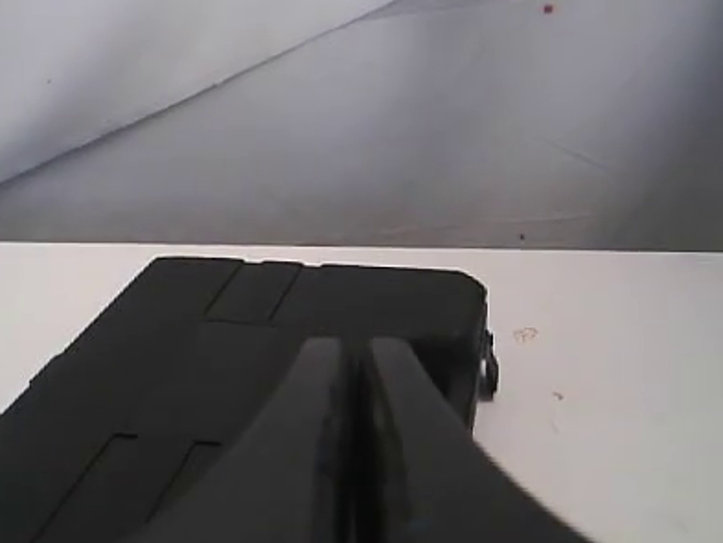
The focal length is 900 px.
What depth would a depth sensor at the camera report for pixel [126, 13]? roughly 0.923 m
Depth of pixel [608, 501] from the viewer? roughly 0.453 m
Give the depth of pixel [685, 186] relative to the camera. roughly 0.973 m
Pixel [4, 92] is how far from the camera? roughly 0.968 m
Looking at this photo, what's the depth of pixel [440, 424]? roughly 0.094 m
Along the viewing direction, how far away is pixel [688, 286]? roughly 0.651 m
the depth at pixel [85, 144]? roughly 0.996 m
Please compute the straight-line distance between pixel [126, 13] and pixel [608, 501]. roughly 0.704 m
